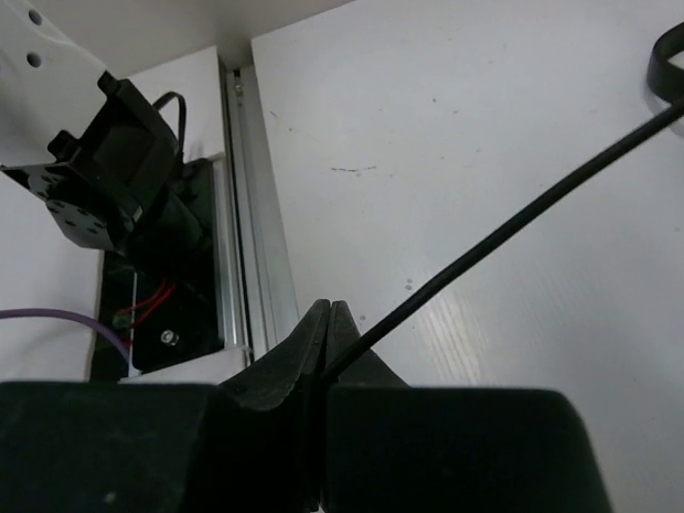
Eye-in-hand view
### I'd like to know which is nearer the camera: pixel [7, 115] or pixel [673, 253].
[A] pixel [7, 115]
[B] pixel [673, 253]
[A]

